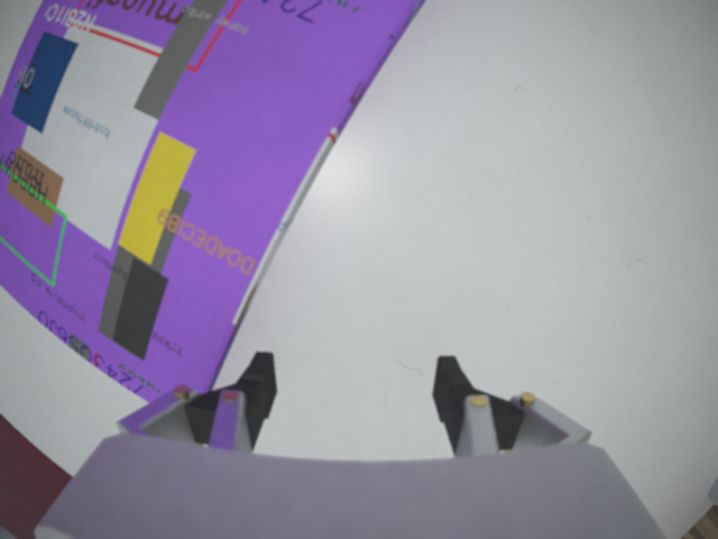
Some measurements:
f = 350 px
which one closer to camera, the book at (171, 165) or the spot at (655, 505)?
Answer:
The book at (171, 165)
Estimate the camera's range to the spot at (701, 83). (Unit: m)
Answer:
Roughly 0.095 m
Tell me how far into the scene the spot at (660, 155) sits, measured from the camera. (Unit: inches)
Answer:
Roughly 4.2 in
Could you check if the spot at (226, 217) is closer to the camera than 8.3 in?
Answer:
Yes
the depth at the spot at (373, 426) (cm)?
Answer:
Roughly 13.2 cm
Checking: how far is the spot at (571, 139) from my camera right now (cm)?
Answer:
Roughly 10.5 cm
